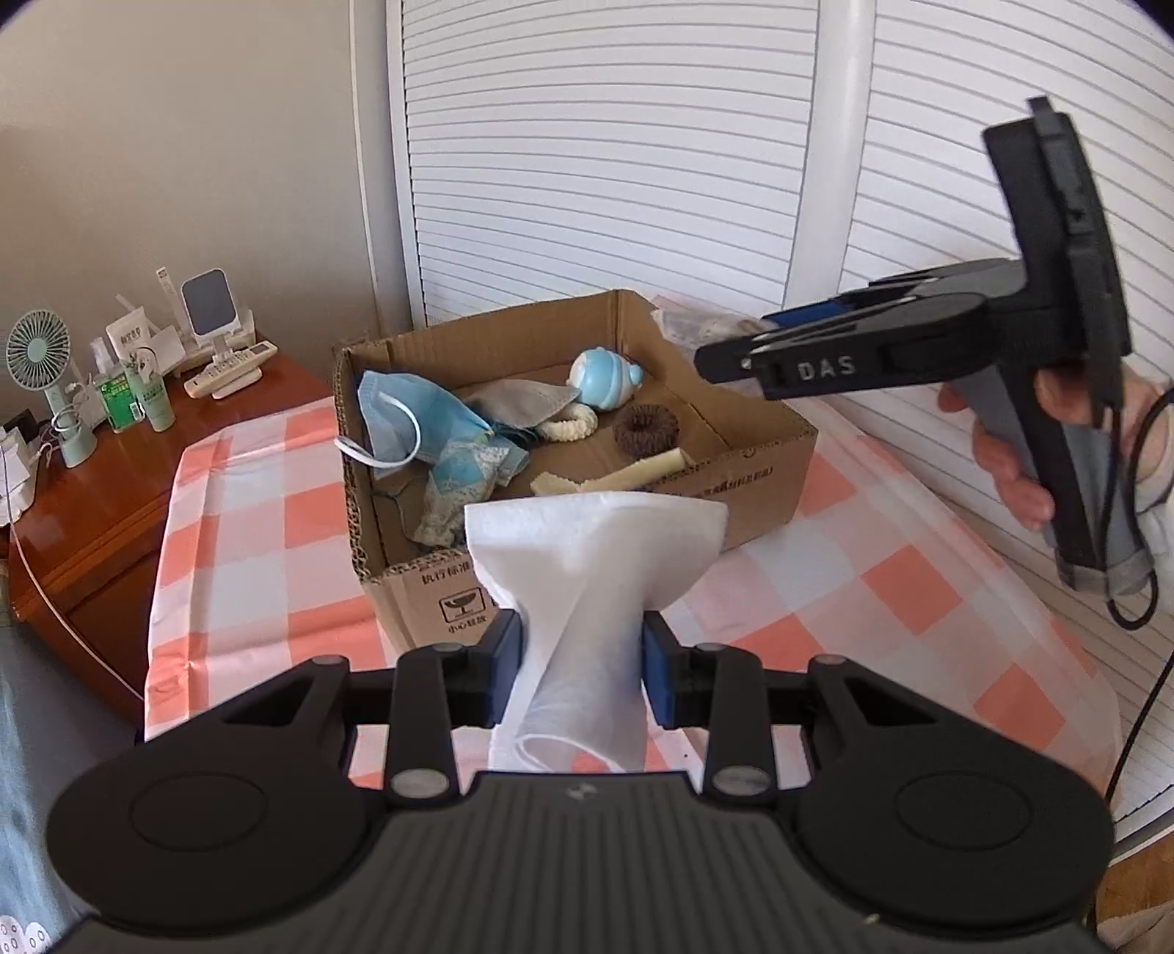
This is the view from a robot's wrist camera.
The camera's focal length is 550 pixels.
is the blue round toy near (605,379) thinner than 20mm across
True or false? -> false
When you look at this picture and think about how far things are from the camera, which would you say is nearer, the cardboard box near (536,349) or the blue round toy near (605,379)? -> blue round toy
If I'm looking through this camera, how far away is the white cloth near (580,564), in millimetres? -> 157
